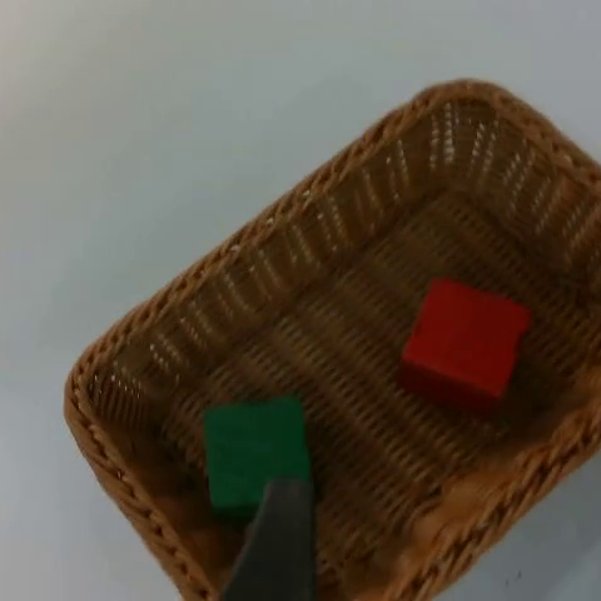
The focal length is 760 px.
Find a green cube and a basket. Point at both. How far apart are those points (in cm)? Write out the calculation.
Green cube: at (254, 453), depth ≈ 36.0 cm
Basket: at (264, 239), depth ≈ 40.3 cm
Difference in the image plane ≈ 10.6 cm
Depth difference = 40.3 − 36.0 = 4.3 cm
Total distance = √(difference in the image plane² + depth difference²) = √(10.6² + 4.3²) = 11.4 cm
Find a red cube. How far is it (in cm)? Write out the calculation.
Position in the image: (465, 342)
Edges: (444, 402), (482, 291)
Size in the image = √((482 − 444)² + (402 − 291)²) = 117 px
Physical size ≈ 6.1 cm
Depth = focal length × physical size ÷ size in the image = 760 × 6.1 ÷ 117 = 39.6 cm
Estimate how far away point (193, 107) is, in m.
0.51
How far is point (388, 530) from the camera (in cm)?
39.0
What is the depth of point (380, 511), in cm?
39.5
